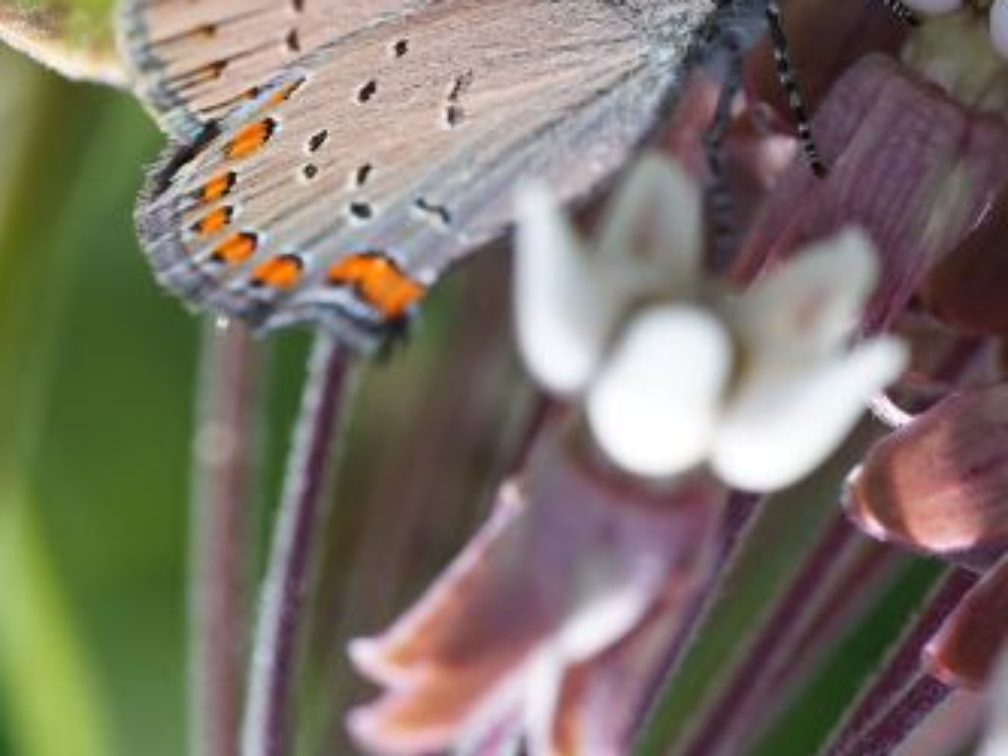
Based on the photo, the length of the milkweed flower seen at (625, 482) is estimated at 0.6 in.
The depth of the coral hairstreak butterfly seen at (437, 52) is 5.4 in.
